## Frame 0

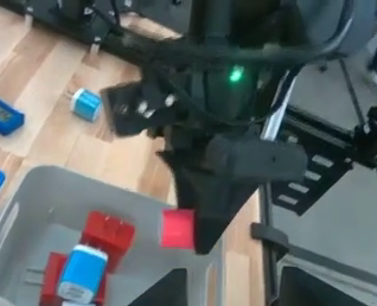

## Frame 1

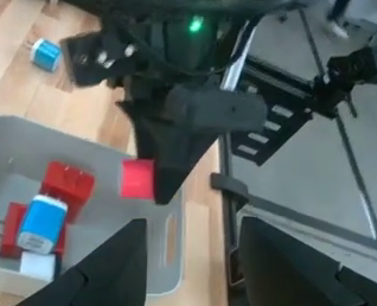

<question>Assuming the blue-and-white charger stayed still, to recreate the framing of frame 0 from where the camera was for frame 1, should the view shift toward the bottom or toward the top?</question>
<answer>toward the top</answer>
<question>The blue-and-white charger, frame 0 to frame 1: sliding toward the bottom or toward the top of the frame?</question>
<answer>toward the top</answer>
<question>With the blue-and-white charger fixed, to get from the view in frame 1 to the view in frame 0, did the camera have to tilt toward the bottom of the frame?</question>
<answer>no</answer>
